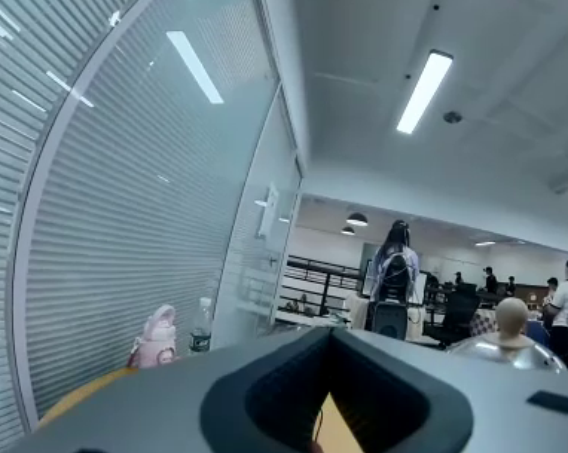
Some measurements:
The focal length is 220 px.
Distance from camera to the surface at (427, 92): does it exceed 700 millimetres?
yes
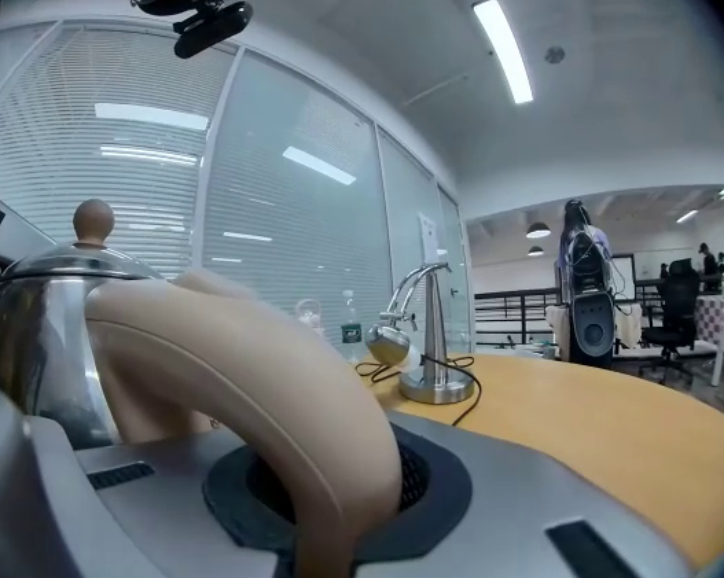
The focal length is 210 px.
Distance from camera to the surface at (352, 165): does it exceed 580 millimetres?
yes
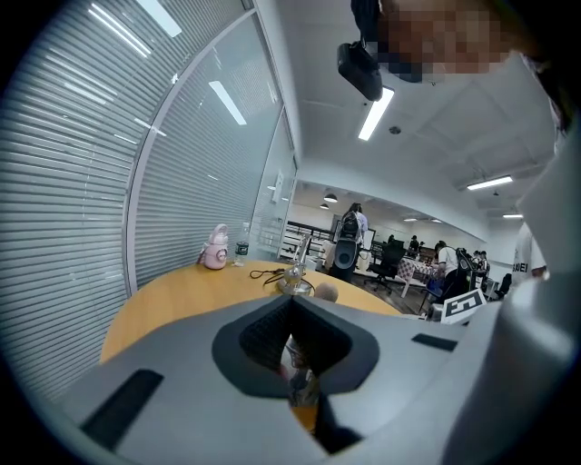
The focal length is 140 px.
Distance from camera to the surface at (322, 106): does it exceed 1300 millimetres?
yes
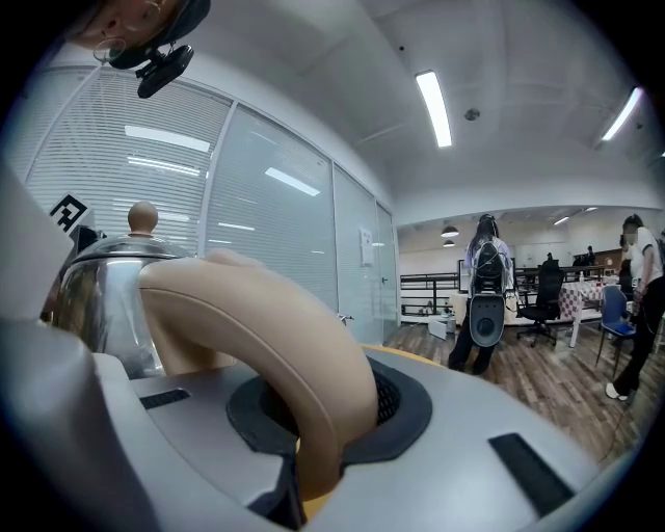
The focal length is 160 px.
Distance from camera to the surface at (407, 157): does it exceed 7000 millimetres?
no
